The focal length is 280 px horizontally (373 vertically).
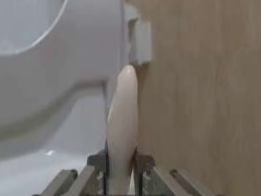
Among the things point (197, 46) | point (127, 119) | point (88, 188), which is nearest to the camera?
point (88, 188)

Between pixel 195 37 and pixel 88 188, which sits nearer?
pixel 88 188

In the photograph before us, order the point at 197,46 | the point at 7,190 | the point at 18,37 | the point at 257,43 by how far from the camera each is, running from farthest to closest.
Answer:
the point at 197,46, the point at 257,43, the point at 18,37, the point at 7,190

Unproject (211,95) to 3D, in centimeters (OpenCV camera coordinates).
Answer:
(18.5, -0.6, 66.3)

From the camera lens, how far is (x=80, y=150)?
413 mm

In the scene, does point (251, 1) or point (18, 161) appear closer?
point (18, 161)

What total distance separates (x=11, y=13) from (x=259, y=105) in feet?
1.596

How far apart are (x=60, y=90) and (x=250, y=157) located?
16.71 inches

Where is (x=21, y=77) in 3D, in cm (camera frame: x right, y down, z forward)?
(-14.0, -2.0, 34.4)

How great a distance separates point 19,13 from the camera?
0.395m

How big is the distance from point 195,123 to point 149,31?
0.226 metres

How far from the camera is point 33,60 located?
353 mm

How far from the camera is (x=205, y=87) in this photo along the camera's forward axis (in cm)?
67.4

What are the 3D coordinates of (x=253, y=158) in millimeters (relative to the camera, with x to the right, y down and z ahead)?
(251, 92, 599)

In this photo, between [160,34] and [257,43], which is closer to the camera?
[257,43]

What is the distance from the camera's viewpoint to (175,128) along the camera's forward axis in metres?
0.747

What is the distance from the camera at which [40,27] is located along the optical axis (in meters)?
0.401

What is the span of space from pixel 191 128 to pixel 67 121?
39.4cm

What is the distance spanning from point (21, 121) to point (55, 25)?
4.21 inches

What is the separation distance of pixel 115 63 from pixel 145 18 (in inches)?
16.00

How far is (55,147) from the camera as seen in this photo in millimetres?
397

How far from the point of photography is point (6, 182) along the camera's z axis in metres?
0.342

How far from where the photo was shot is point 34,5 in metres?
0.406
